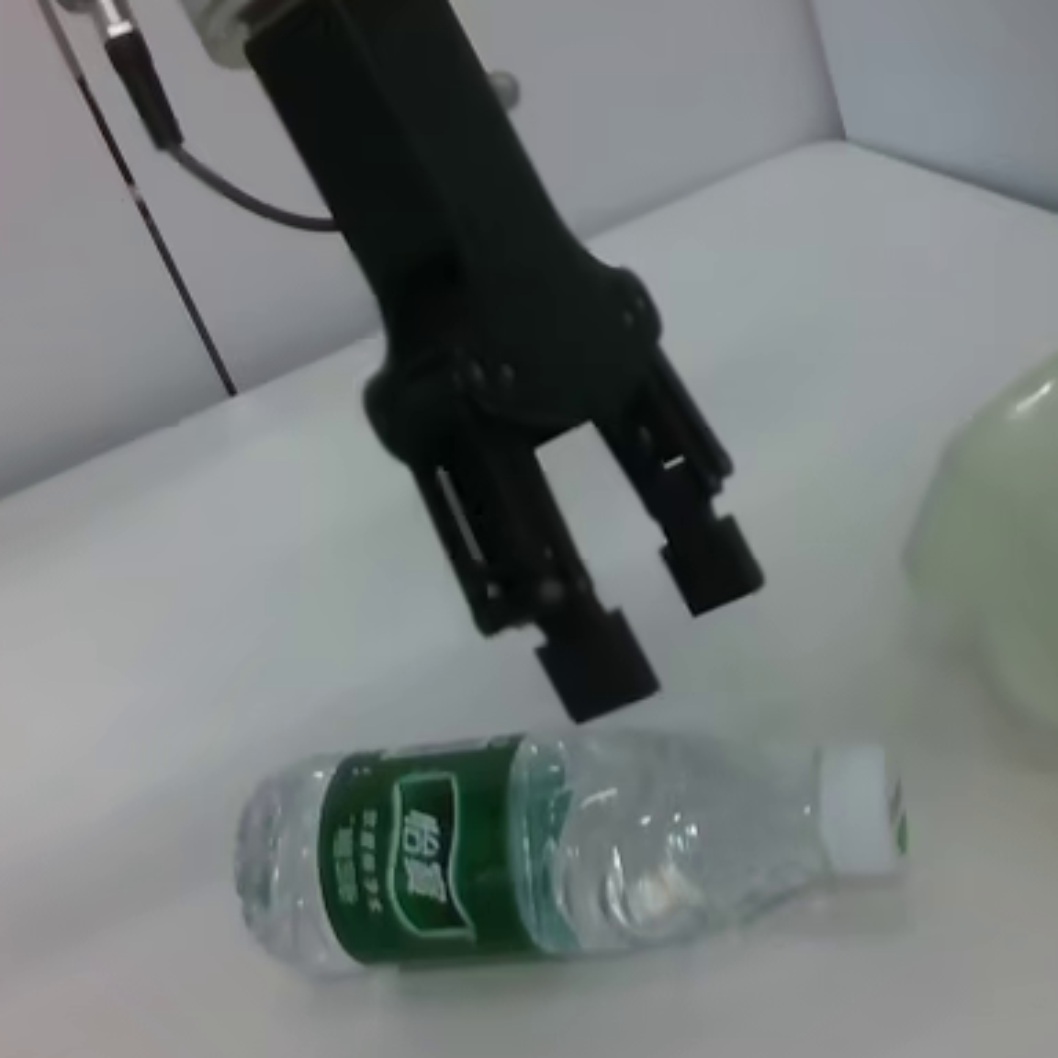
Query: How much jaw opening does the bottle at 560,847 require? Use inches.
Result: about 2.3 in
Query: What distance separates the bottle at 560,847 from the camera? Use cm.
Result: about 42.5 cm
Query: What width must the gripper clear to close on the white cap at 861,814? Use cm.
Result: about 2.1 cm
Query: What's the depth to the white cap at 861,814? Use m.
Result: about 0.418 m
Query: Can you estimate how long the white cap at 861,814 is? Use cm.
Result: about 3.3 cm
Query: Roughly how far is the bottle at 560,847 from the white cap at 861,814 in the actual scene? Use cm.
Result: about 7.6 cm
